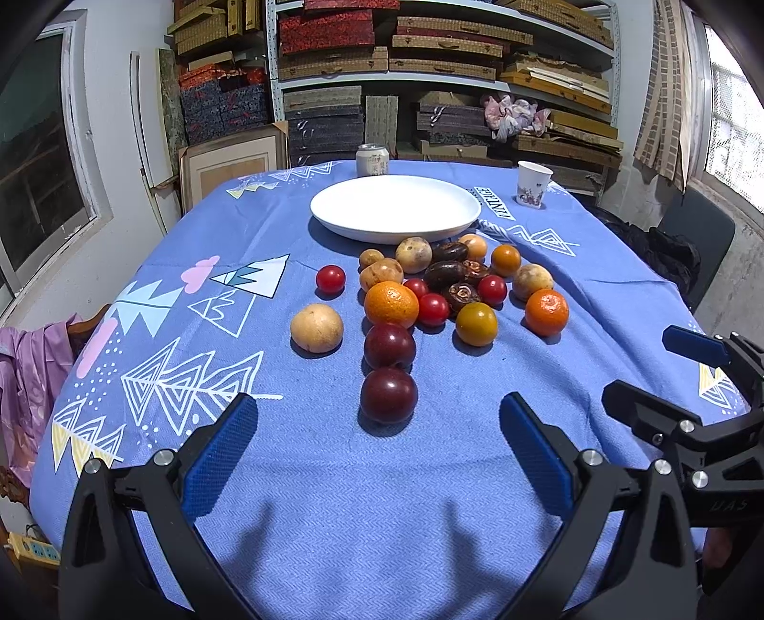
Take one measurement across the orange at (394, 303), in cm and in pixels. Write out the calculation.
Actual size ≈ 4.6 cm
Opposite edges: (364, 300), (418, 307)
Size in the image = sqrt((418 - 364)^2 + (307 - 300)^2) = 54 px
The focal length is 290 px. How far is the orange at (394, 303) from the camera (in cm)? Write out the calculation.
Distance = focal length * actual size / size in the image = 290 * 4.6 / 54 = 24.7 cm
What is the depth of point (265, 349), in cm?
25.3
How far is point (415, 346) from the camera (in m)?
0.222
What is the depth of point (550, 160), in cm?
119.9
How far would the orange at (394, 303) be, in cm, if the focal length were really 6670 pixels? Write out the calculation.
Distance = focal length * actual size / size in the image = 6670 * 4.6 / 54 = 568.2 cm
